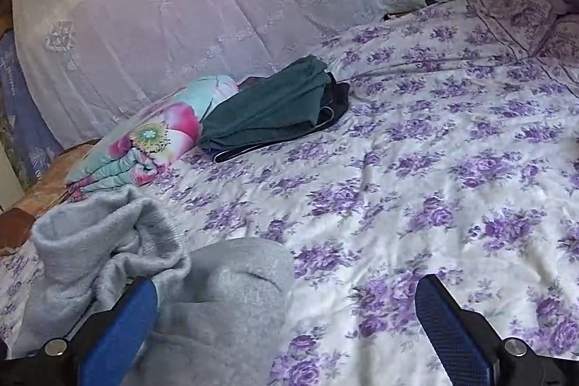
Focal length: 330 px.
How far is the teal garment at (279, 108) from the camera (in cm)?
62.1
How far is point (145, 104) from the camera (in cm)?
107.3
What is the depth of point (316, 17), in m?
0.77
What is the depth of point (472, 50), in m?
0.57
